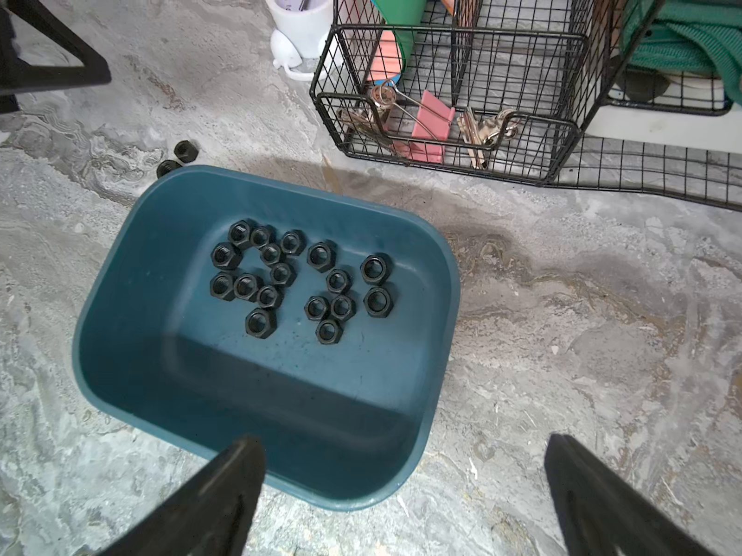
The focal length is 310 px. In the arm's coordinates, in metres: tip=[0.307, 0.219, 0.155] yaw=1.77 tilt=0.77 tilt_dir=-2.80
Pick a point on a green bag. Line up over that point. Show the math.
Green bag: pixel (710, 39)
Going straight down, the gripper lands at: (429, 419)
Gap right in the image ≈ 0.145 m
Gap up in the image ≈ 0.171 m
Image right, in the arm's axes = (cos(yaw), sin(yaw)) = (cos(1.77), sin(1.77)) = (-0.198, 0.980)
Image up, in the arm's axes = (-sin(yaw), cos(yaw)) = (-0.980, -0.198)
Move = gap right · image right + gap up · image up = 0.145 · (-0.198, 0.980) + 0.171 · (-0.980, -0.198) = (-0.196, 0.108) m
Goal = tip + move = (0.307, 0.219) + (-0.196, 0.108) = (0.111, 0.327) m
Length of the move = √((-0.196)² + 0.108²) = 0.224 m
Lined up before the move (within 0.02 m)? 0.224 ≥ 0.02, so no
